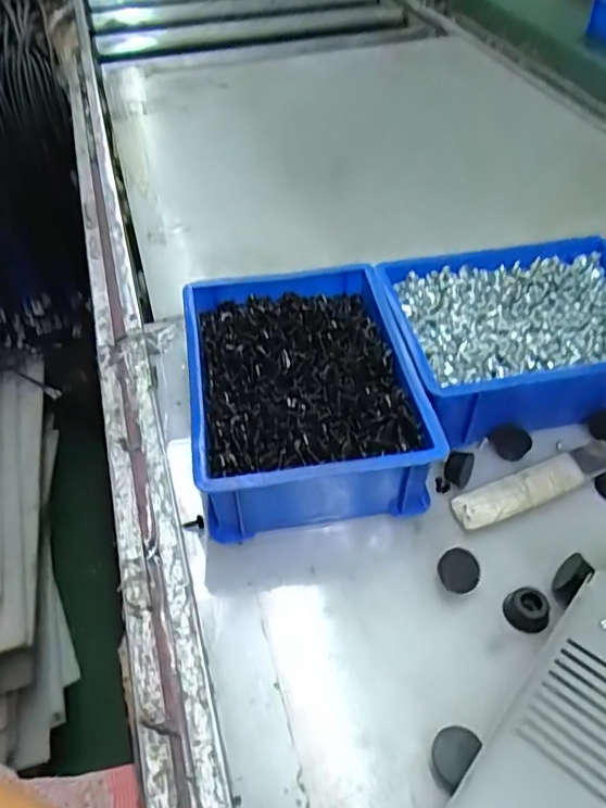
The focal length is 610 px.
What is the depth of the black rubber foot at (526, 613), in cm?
34.3
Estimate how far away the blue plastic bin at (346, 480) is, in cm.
42.6
